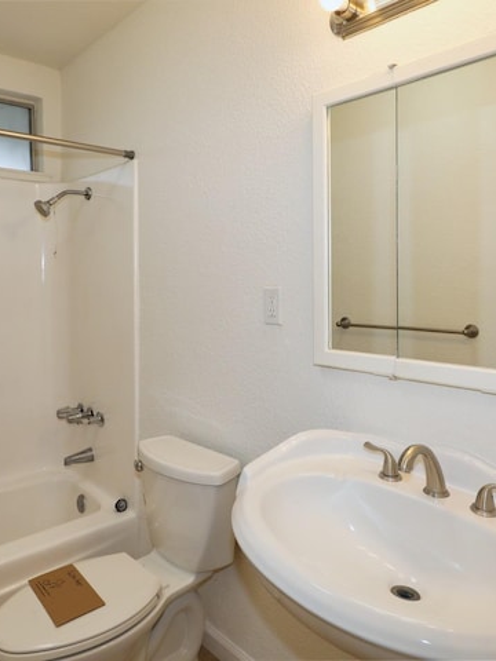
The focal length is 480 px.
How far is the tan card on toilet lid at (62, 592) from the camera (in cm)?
134.2
